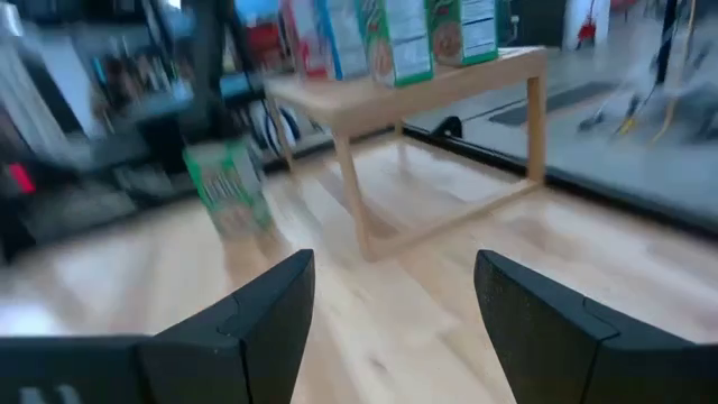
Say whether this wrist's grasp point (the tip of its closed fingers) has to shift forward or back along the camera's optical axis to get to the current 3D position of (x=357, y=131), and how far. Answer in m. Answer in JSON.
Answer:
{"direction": "forward", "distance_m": 0.235}

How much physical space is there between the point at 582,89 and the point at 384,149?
3.45 meters

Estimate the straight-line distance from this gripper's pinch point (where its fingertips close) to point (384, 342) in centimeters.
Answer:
21.2

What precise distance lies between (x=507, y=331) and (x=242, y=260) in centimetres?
42.4

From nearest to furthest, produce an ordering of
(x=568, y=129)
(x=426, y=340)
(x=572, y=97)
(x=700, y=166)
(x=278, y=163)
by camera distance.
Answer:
(x=426, y=340), (x=278, y=163), (x=700, y=166), (x=568, y=129), (x=572, y=97)

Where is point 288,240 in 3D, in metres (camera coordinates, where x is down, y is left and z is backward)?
(0.048, 0.101, -0.486)

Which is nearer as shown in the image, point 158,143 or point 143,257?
point 143,257

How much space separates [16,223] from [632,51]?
5049mm

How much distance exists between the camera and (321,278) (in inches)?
15.50

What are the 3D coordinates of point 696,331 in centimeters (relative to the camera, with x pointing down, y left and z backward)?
(8.8, -23.2, -24.9)

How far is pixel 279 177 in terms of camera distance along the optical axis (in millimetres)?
716

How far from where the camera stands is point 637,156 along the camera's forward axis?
2091 millimetres

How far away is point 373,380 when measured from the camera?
0.881ft

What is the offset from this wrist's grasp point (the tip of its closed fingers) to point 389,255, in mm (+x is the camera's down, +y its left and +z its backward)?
(38, -19, -298)

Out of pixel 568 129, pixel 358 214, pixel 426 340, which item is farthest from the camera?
pixel 568 129

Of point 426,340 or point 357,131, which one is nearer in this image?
point 426,340

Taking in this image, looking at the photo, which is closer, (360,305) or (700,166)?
(360,305)

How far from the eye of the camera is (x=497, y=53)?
1.264 feet

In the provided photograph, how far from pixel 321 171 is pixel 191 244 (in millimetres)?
272

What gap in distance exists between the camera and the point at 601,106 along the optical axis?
9.676 ft

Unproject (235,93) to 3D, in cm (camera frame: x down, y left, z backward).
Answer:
(-38.8, 44.7, -124.8)

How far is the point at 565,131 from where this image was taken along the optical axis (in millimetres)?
2622

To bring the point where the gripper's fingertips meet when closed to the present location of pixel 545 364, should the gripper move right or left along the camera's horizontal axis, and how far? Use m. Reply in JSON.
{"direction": "right", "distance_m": 0.025}

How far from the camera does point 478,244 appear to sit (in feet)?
1.28

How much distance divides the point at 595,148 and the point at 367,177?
2229mm

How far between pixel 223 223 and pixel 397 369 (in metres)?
0.36

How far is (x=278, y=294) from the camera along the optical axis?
2.94 inches
